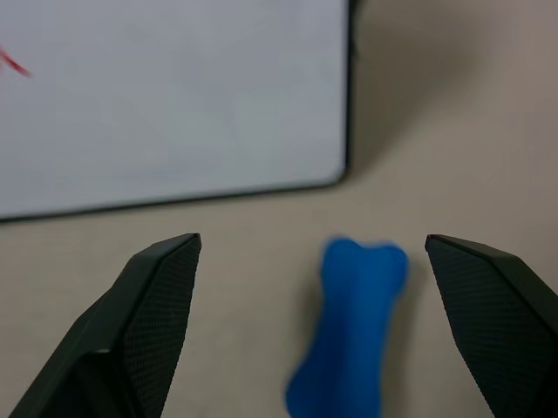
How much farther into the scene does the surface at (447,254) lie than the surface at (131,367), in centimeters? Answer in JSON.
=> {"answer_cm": 3.0}
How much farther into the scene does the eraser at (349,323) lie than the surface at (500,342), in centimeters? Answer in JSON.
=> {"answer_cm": 7.5}
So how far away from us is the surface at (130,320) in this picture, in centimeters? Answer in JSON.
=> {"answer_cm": 5.9}
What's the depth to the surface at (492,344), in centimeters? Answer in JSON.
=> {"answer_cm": 7.3}
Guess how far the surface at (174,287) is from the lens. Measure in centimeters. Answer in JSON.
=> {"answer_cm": 8.1}
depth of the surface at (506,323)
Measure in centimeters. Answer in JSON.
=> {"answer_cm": 6.8}
